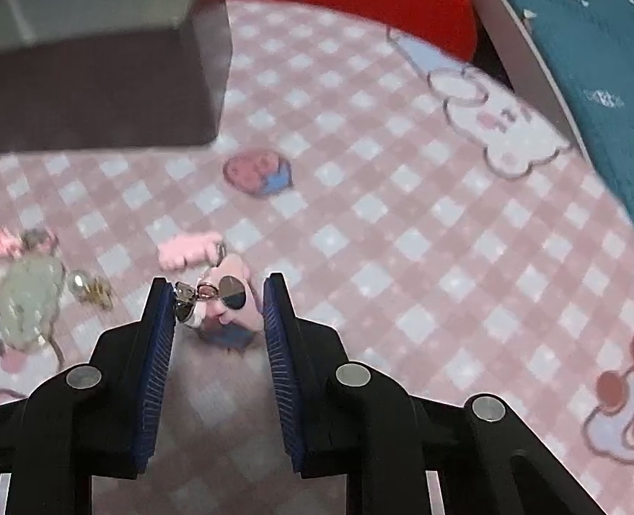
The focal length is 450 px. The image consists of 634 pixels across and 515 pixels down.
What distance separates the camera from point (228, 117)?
0.21 meters

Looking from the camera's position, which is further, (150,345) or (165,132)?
(165,132)

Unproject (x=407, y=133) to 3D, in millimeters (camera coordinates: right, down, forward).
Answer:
(46, -59, 211)

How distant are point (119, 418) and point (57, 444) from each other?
0.54 inches

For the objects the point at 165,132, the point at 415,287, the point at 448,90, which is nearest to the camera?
the point at 415,287

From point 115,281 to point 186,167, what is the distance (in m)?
0.06

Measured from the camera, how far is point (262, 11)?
0.27 metres

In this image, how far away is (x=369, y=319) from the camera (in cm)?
16.2

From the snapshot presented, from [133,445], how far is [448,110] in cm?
21.3

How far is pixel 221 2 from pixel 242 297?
0.17 m

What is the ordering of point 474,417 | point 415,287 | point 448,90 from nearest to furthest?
point 474,417, point 415,287, point 448,90

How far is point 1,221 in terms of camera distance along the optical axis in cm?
17.6

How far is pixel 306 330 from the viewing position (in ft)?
0.33

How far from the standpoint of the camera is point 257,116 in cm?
21.5

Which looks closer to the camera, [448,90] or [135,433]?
[135,433]

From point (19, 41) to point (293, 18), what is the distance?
0.595ft

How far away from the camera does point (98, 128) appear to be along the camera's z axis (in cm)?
18.7

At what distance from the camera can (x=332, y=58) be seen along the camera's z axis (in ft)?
0.80

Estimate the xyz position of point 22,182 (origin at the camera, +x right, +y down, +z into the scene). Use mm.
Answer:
(-148, -35, 189)

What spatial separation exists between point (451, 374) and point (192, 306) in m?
0.09

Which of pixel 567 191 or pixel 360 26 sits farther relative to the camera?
pixel 360 26

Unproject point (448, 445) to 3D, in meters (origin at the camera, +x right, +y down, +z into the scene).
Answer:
(0.025, 0.035, 0.075)

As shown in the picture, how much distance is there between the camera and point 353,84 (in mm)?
230
